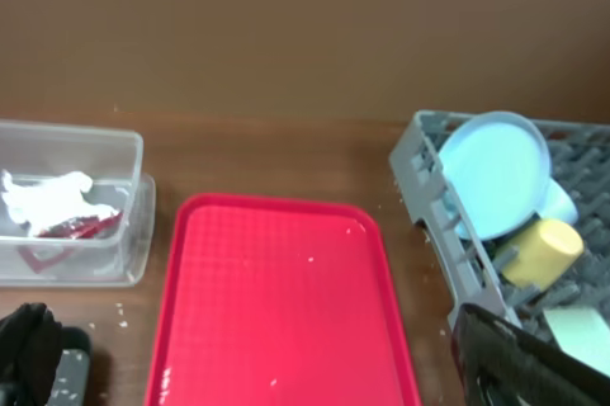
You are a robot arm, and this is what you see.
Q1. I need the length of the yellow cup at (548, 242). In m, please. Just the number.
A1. 0.100

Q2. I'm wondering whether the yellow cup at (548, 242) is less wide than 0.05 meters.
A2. No.

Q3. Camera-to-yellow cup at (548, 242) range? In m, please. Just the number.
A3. 0.504

